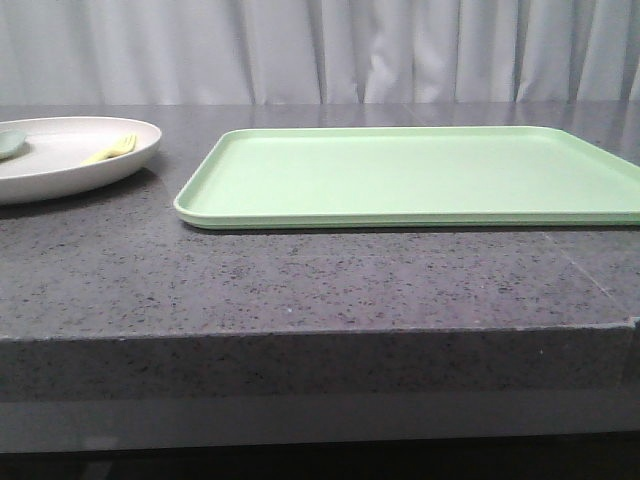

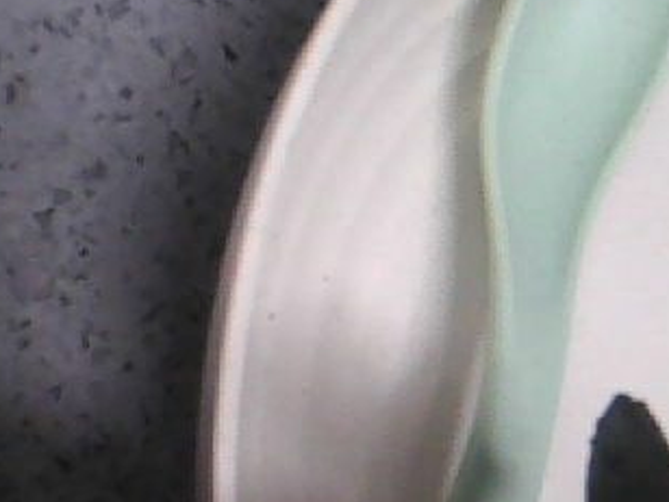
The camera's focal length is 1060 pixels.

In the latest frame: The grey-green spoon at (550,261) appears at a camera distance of 17.7 cm.
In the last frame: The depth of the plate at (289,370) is 15.3 cm.
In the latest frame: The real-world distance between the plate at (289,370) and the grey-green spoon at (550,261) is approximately 5.1 cm.
